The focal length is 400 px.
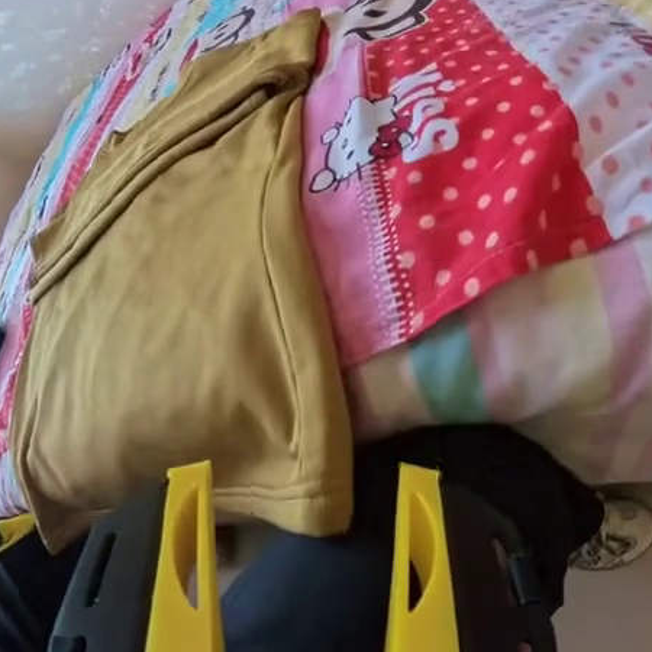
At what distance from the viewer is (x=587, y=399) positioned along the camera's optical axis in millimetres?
167

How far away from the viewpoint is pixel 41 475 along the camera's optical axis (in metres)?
0.336

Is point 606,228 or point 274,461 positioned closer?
point 606,228

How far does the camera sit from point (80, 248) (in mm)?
439

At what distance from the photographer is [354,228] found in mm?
222

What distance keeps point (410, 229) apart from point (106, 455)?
0.265 m

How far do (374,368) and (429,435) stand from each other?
0.051 m

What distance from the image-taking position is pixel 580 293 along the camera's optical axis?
15.5 centimetres

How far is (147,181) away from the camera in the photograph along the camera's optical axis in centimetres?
40.7

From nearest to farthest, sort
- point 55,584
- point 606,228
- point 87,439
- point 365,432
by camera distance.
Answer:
point 606,228 → point 365,432 → point 87,439 → point 55,584

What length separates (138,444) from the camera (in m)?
0.258

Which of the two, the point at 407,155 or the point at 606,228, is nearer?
the point at 606,228

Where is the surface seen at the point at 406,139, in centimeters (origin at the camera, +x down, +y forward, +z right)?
(-10.8, 22.8, 4.5)

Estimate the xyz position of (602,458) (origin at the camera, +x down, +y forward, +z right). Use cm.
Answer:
(7.9, 25.2, 20.6)

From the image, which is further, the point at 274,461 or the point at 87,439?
the point at 87,439

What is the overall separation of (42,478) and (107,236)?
0.265m

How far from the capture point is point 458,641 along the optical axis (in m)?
0.055

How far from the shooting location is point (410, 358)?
0.185 meters

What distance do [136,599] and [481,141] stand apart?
231 millimetres

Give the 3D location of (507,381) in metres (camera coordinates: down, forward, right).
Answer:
(0.020, 0.173, 0.081)

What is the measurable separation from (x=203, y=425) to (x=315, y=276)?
0.107 m

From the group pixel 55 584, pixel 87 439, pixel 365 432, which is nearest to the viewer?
pixel 365 432

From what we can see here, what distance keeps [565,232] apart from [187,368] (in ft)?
0.692
